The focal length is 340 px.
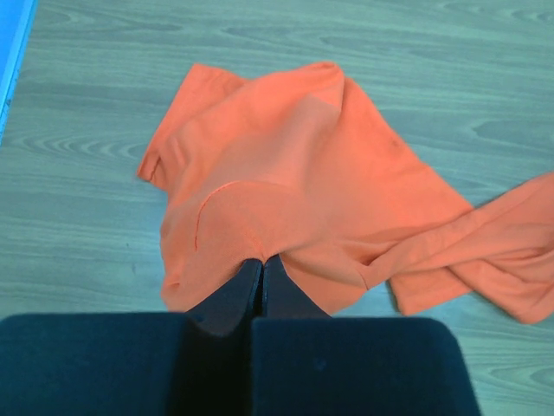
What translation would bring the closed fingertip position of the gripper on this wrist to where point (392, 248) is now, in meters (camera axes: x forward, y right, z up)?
(0.209, 0.126, -0.019)

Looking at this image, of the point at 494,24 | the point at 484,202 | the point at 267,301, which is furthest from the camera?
the point at 494,24

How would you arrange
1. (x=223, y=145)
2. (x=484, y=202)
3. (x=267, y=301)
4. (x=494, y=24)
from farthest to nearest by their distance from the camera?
(x=494, y=24), (x=484, y=202), (x=223, y=145), (x=267, y=301)

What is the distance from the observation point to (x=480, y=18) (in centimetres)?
44.1

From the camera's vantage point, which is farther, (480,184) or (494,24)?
(494,24)

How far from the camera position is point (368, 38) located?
42.7 centimetres

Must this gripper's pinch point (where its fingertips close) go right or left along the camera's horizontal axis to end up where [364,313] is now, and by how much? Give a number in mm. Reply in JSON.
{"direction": "right", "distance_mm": 99}

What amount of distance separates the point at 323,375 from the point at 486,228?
0.423 meters

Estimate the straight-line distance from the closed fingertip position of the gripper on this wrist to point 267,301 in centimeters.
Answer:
6.3

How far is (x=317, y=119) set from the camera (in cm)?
34.7

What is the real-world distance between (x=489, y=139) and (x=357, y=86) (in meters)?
0.177

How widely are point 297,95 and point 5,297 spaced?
37.5 cm

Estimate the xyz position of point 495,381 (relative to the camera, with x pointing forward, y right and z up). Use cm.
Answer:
(36.0, 23.3, -18.2)

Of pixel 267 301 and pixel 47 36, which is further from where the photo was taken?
pixel 47 36

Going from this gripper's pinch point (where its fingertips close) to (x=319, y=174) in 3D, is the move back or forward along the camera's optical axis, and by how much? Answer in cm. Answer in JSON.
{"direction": "forward", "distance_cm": 22.2}

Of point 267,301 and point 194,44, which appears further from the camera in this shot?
point 194,44

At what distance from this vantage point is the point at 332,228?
36.0cm

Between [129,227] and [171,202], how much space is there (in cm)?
6.5

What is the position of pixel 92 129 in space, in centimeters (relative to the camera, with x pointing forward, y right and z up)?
(38.6, -21.5, 9.5)

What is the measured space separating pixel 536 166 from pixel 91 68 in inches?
21.62

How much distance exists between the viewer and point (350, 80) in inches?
15.65

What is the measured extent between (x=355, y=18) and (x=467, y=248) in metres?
0.314

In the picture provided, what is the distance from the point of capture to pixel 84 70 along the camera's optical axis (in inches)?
15.70

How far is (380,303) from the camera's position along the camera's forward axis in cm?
36.8

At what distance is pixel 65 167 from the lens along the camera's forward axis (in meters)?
0.377

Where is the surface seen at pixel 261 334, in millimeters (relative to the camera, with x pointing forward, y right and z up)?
(33, -2, -12)

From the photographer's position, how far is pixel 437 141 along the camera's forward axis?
40.6 centimetres
